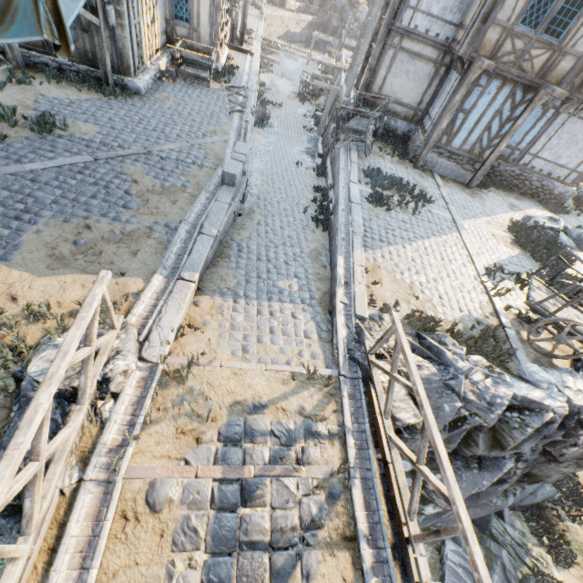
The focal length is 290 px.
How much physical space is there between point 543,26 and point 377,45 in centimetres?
574

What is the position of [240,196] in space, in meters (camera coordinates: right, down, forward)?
(-1.50, -2.83, 8.66)

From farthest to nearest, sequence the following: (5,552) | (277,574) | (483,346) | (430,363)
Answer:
(483,346), (430,363), (277,574), (5,552)

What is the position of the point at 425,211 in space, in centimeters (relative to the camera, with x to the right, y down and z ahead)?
(488, -289, 1059)

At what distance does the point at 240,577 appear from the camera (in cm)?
320

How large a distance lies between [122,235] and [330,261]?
16.8ft

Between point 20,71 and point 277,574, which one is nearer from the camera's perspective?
point 277,574

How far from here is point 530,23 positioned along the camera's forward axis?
31.6ft

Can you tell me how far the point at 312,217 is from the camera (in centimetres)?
1008

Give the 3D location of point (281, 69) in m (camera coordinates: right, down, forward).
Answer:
(-1.05, -24.28, 31.91)

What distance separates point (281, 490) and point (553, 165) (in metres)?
18.1

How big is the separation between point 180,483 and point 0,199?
6.62m

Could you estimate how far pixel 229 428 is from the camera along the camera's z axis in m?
4.14

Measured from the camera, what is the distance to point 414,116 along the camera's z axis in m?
14.0

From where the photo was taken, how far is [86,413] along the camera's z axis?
3.80 metres

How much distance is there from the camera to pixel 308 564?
11.2 feet

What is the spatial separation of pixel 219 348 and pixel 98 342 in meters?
1.79

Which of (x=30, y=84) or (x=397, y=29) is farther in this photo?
(x=397, y=29)

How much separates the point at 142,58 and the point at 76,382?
12.7 metres

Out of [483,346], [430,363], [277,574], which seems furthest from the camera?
[483,346]

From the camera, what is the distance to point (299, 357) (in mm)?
5316

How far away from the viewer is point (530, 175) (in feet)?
46.2

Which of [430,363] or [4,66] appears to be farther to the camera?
[4,66]
